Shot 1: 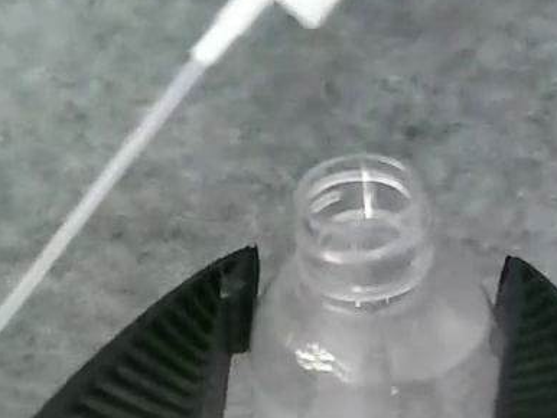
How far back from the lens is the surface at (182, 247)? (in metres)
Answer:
0.146 metres.
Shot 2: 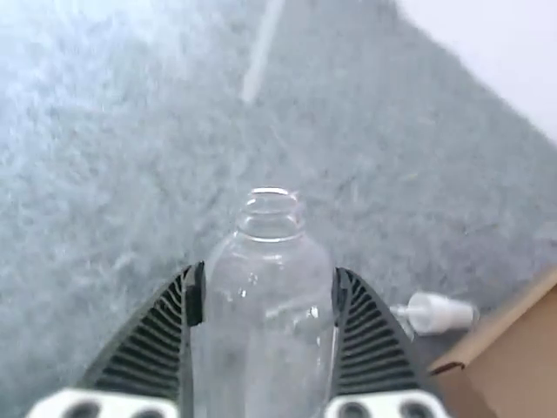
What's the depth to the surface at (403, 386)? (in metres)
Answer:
0.083 metres.
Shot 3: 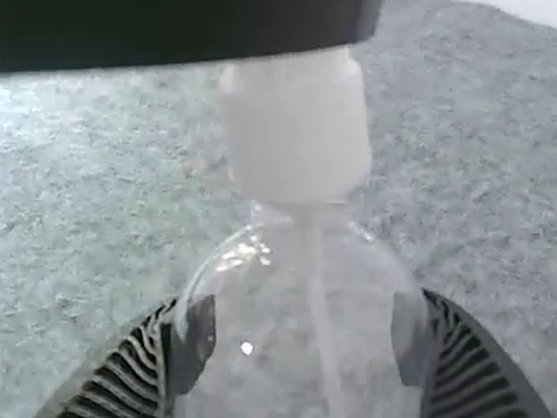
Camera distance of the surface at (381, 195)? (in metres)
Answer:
0.321 metres.
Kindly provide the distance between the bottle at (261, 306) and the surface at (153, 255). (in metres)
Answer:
0.194 metres.
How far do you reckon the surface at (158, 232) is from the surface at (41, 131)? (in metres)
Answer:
0.121 metres.
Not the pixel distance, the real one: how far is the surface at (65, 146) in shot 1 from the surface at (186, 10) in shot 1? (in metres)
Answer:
0.038 metres.
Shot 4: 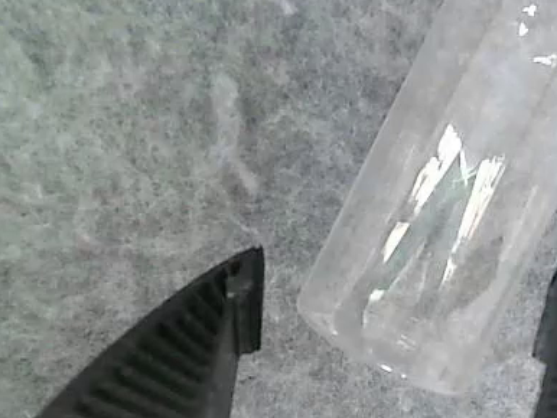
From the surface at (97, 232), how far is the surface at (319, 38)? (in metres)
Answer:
0.068 metres.
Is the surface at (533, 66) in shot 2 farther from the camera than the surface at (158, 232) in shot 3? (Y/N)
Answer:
Y.
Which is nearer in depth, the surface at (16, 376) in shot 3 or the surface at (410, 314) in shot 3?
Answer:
The surface at (410, 314) in shot 3.
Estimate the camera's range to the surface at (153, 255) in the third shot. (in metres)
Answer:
0.302 metres.
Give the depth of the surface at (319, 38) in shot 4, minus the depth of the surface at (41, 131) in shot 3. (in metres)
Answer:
-0.232 metres.
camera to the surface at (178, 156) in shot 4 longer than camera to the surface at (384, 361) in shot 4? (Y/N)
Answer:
N.
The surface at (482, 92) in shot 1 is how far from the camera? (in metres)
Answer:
0.135 metres.
